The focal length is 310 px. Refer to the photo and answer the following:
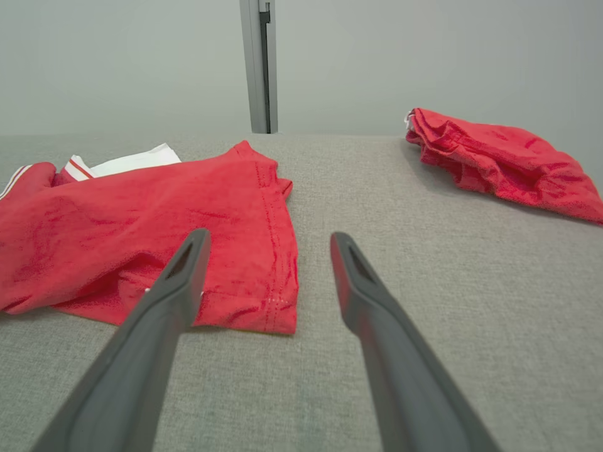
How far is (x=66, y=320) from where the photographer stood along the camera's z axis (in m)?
0.179

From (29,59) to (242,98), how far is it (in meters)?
0.510

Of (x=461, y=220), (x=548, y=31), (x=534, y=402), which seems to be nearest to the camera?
(x=534, y=402)

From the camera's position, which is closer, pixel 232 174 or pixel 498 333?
pixel 498 333

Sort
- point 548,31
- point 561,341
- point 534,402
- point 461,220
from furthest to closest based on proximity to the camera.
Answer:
1. point 548,31
2. point 461,220
3. point 561,341
4. point 534,402

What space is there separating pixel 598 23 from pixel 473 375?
70.6 cm

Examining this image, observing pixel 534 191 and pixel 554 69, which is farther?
pixel 554 69

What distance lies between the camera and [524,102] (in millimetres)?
628

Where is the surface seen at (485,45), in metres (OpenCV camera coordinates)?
(0.334, -0.329, 0.573)

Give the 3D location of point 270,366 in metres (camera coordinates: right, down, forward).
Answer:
(-0.017, 0.077, 0.166)

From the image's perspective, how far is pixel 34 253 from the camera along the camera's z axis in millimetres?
173

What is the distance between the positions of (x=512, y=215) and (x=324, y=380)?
0.719ft

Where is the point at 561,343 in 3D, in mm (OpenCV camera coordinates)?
(148, 67, 183)

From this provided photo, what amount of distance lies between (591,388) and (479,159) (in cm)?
17.5

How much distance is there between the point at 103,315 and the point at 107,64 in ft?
2.256

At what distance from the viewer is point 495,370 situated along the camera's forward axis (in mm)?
171

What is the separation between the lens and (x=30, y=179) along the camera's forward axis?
26.8 cm

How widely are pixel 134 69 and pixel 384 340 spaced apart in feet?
2.553

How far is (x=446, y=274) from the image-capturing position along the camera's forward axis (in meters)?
0.219

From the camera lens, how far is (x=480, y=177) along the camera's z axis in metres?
0.281

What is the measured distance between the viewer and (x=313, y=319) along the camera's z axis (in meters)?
0.187

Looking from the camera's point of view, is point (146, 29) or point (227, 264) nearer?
point (227, 264)

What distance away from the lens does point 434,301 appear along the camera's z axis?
0.662 feet
